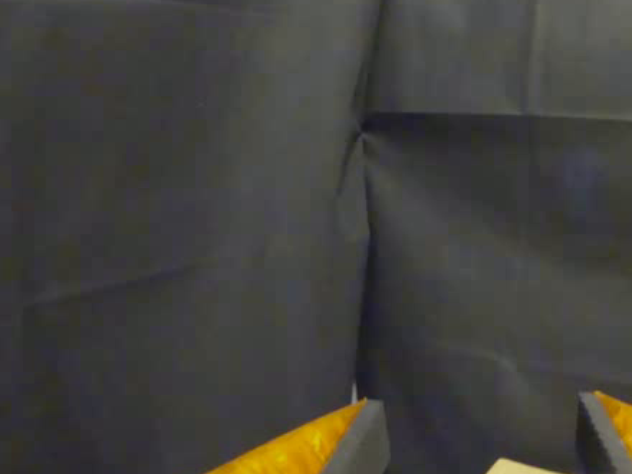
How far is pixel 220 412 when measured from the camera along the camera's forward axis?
660 millimetres

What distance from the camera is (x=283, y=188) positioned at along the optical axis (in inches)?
26.39

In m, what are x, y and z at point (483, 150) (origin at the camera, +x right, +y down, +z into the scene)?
(0.232, -0.140, 0.602)

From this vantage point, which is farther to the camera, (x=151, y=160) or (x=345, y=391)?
(x=345, y=391)

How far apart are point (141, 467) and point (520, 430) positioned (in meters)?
0.612

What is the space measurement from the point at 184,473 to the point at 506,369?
21.87 inches

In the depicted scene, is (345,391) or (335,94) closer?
(335,94)

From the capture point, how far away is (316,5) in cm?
62.9

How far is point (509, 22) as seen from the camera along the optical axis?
541mm

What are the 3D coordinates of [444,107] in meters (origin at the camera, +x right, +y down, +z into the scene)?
(0.184, -0.221, 0.636)

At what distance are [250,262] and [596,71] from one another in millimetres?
560

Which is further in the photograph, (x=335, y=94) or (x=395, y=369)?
(x=395, y=369)

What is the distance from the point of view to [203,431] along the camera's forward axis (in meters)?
0.645

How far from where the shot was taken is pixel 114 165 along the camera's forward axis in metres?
0.531

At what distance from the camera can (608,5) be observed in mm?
434

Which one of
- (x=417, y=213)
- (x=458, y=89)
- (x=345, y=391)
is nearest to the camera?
(x=458, y=89)

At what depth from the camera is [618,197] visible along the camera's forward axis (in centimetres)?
47.5

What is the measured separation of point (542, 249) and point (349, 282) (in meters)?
0.325

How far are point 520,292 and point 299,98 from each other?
458 millimetres

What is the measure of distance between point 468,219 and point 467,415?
1.287 ft

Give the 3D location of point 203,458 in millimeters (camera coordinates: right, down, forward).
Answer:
(-212, 392, 647)

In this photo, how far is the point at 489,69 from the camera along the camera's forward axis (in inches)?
22.60

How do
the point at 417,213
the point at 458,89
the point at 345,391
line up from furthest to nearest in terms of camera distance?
the point at 345,391 → the point at 417,213 → the point at 458,89
